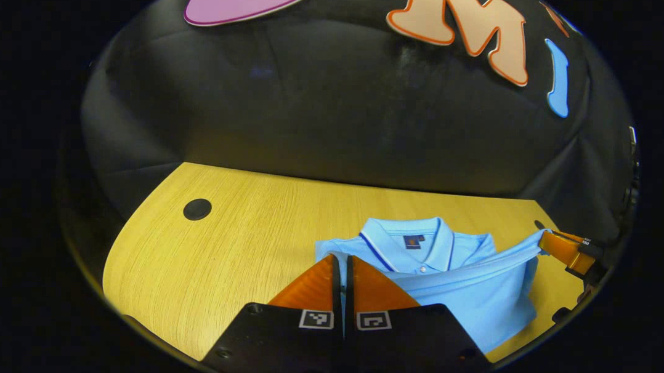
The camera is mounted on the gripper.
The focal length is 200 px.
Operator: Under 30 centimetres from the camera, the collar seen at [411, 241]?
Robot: Yes.
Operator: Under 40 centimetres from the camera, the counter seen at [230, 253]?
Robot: Yes.
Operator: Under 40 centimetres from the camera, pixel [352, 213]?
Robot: Yes.
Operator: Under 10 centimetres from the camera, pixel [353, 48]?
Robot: No.
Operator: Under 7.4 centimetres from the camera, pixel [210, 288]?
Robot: No.
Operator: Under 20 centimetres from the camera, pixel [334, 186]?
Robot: No.
